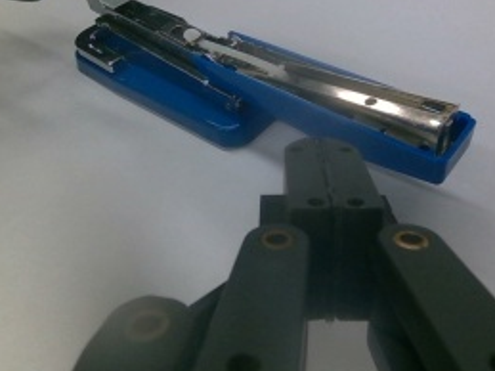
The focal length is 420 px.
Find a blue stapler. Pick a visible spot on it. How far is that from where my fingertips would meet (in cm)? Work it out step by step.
Where the fingertips would meet: pixel (313, 170), depth ≈ 11.2 cm
Blue stapler: pixel (228, 85), depth ≈ 17.4 cm
Ahead = object depth − fingertip depth = 17.4 − 11.2 = 6.2 cm
Right of the fingertips ≈ -3.0 cm
Down from the fingertips ≈ -3.2 cm
Straight-line distance = √(ahead² + right² + down²) = √(6.2² + (-3.0)² + (-3.2)²) = 7.6 cm
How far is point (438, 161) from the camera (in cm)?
12.2
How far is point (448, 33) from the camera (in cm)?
22.7
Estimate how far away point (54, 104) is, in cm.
22.0
